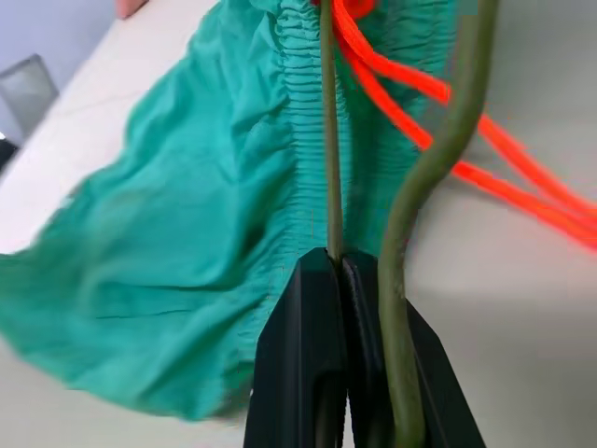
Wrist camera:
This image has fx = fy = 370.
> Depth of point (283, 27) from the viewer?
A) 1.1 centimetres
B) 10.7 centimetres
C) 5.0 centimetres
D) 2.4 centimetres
B
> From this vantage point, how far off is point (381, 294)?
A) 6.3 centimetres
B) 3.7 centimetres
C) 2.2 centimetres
A
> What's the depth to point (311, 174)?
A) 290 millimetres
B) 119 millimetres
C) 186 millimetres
B
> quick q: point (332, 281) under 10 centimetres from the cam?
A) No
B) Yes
B
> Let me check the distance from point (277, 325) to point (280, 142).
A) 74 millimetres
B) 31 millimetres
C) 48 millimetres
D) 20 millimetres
A
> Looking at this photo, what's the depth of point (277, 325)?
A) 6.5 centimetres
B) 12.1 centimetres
A
